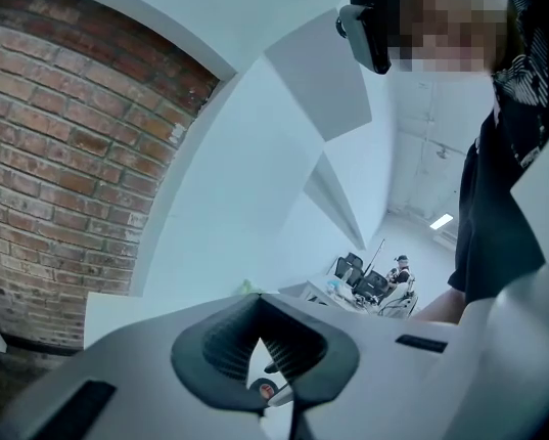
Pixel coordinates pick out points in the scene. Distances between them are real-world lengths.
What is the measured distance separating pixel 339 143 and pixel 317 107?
0.34 m

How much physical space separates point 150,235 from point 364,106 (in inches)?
28.14

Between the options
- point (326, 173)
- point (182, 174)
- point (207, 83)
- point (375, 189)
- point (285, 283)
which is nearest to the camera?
point (182, 174)

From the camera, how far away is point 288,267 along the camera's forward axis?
1231 millimetres

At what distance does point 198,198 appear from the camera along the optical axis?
30.3cm

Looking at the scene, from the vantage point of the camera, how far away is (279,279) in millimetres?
1220

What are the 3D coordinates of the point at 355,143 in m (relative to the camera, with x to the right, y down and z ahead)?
(0.478, -0.440, 0.813)

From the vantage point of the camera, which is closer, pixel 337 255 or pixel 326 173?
pixel 326 173

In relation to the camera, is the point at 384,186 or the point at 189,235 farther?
the point at 384,186

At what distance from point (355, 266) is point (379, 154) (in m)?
1.56

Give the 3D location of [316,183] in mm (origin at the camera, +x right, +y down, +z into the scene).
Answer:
(267, -229, 962)

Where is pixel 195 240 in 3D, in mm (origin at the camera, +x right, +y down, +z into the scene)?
(-187, 51, 339)

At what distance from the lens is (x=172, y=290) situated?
13.62 inches

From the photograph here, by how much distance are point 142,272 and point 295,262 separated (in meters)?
1.13

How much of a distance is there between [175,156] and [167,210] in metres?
0.19

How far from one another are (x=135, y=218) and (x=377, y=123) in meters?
1.60

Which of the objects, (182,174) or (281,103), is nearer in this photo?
(182,174)

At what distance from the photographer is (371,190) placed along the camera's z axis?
5.143 feet

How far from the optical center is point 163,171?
35.2 centimetres

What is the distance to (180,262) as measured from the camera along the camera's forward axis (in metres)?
0.33

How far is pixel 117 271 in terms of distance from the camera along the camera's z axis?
13.37 inches

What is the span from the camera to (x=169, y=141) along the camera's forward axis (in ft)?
1.09

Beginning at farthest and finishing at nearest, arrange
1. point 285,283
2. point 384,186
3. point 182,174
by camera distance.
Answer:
1. point 384,186
2. point 285,283
3. point 182,174
